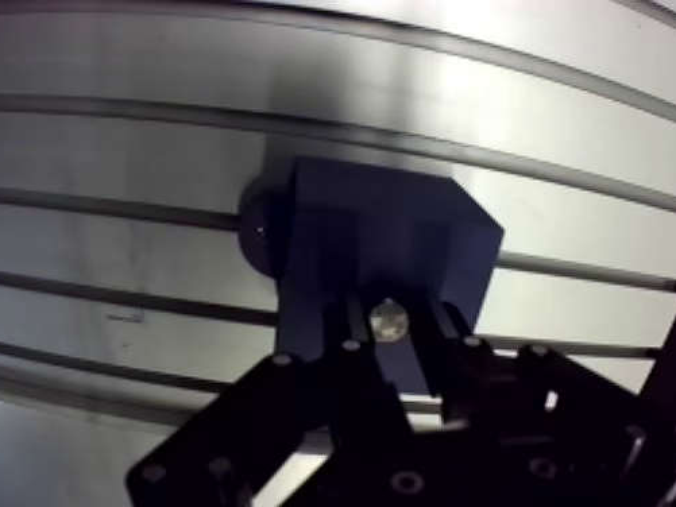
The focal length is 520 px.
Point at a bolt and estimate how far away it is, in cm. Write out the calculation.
Pixel: (386, 317)
Edge pixels: (389, 298), (389, 341)
Size in the image = 341 - 298 = 43 px
Physical size ≈ 1.5 cm
Distance = focal length · physical size / size in the image = 520 · 1.5 / 43 = 18.1 cm
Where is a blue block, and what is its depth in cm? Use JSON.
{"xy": [385, 250], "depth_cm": 17.7}
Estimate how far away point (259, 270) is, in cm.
25.1
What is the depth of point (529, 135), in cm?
22.8
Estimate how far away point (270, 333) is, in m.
0.272
